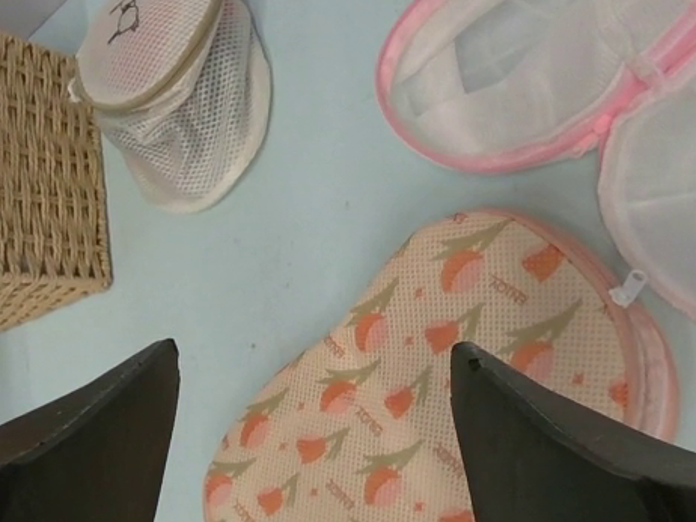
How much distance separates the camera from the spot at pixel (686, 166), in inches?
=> 11.7 inches
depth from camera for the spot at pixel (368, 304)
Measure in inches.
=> 14.5 inches
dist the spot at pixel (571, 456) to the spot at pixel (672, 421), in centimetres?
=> 22.0 centimetres
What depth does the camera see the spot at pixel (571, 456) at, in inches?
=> 3.1 inches
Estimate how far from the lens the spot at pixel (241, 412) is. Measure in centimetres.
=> 42.3 centimetres
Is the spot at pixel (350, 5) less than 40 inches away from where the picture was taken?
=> yes
